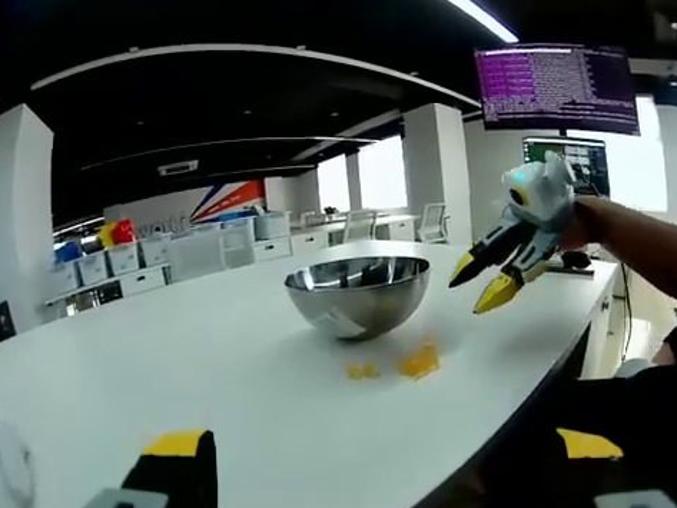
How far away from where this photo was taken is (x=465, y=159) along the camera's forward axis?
4.649 m

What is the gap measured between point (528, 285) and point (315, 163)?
19.963 feet

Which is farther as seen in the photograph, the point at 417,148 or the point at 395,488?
the point at 417,148

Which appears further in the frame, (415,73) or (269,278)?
(415,73)

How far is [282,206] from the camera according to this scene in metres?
6.543

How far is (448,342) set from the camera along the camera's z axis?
0.348 meters

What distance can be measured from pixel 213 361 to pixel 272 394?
140 mm

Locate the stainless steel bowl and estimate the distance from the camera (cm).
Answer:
(357, 294), 32.1 cm

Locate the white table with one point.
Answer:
(159, 372)

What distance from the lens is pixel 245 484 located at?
165 millimetres

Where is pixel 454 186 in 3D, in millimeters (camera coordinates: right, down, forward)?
(1828, -1127, 4554)

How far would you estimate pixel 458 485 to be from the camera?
158 millimetres

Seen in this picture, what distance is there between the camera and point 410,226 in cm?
373.0

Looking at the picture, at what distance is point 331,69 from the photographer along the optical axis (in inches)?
129.43

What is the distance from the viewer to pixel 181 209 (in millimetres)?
6616

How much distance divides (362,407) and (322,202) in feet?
20.096

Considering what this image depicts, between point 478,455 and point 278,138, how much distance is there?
225.01 inches

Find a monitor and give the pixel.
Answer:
(556,86)

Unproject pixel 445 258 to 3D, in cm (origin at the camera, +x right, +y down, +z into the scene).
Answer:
(32.7, 0.9, 88.6)

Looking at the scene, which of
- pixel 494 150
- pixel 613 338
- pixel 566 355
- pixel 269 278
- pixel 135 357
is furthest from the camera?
pixel 494 150
